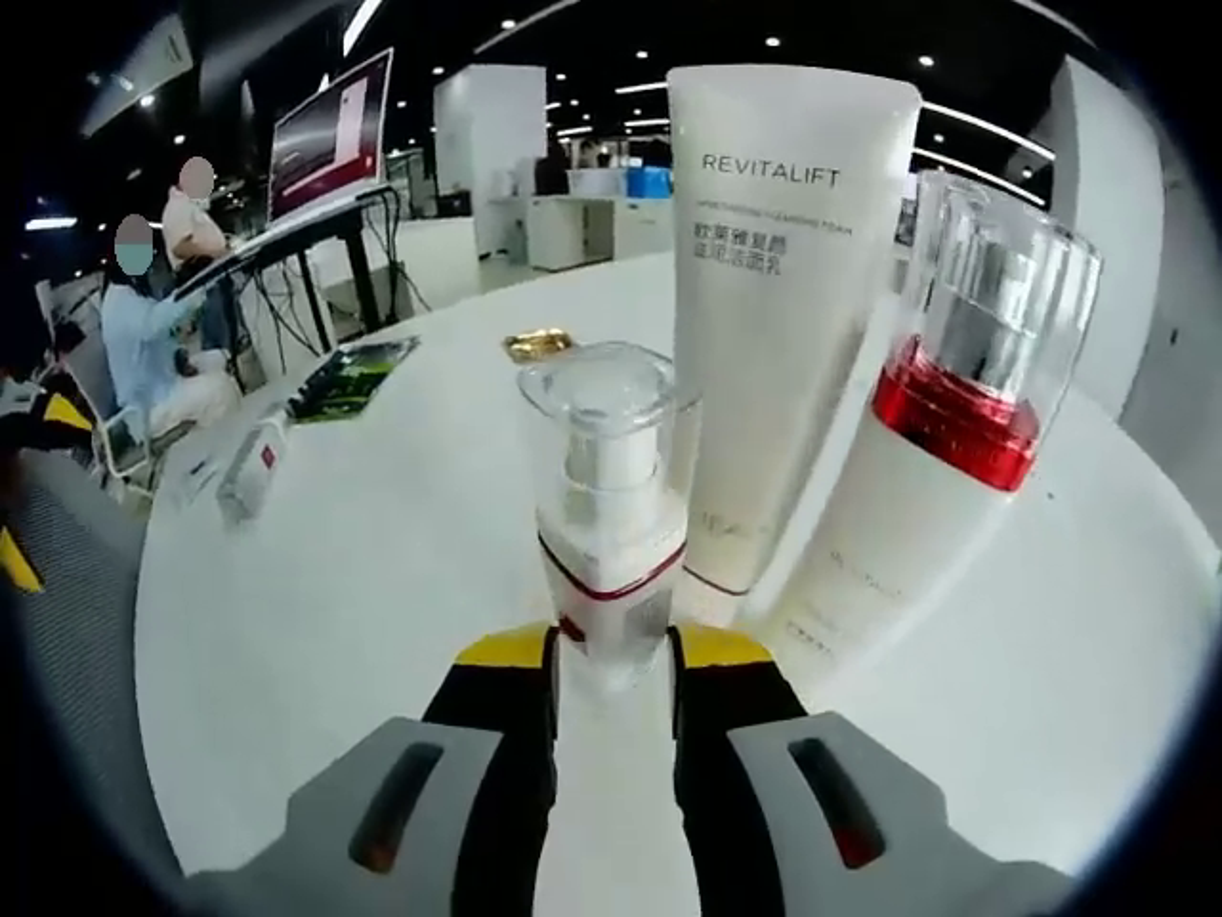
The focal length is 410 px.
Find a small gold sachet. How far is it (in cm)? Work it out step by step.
Pixel: (539, 344)
Edges: (506, 353), (569, 337)
Apparent size = sqrt((569 - 506)**2 + (353 - 337)**2) = 65 px
Real size ~ 6.4 cm
Depth = focal length * real size / apparent size = 410 * 6.4 / 65 = 40.4 cm
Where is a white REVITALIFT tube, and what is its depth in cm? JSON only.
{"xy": [779, 287], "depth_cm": 7.7}
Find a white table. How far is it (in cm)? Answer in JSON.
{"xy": [363, 593], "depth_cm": 16.3}
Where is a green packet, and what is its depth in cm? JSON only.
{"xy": [350, 377], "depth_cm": 34.0}
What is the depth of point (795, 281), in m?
0.074
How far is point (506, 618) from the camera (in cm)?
16.0
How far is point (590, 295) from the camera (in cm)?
50.9
